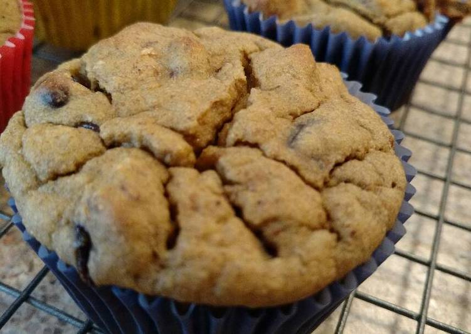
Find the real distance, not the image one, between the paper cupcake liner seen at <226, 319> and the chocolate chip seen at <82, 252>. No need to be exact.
27 mm
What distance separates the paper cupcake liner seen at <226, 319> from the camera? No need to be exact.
134 mm
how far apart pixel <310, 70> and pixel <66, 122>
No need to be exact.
50 mm
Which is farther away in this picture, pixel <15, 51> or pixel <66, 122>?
pixel <15, 51>
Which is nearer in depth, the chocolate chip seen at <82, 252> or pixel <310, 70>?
the chocolate chip seen at <82, 252>
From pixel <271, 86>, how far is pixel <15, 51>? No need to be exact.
66 mm
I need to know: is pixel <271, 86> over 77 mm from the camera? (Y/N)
Y
